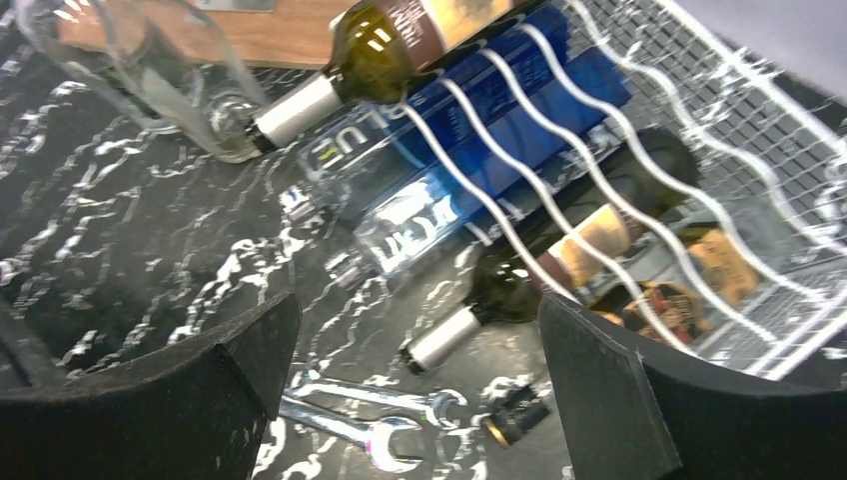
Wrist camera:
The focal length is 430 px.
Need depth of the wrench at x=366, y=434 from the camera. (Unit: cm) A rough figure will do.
Around 39 centimetres.
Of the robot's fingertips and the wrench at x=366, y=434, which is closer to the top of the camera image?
The robot's fingertips.
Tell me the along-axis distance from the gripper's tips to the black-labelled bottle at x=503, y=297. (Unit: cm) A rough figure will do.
Around 11 centimetres.
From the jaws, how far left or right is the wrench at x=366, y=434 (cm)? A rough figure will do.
Left by 5 centimetres.
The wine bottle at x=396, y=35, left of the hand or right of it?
Left.
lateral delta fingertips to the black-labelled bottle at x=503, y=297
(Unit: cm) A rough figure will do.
Right by 7 centimetres.
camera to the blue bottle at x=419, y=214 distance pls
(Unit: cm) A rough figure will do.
Around 36 centimetres.
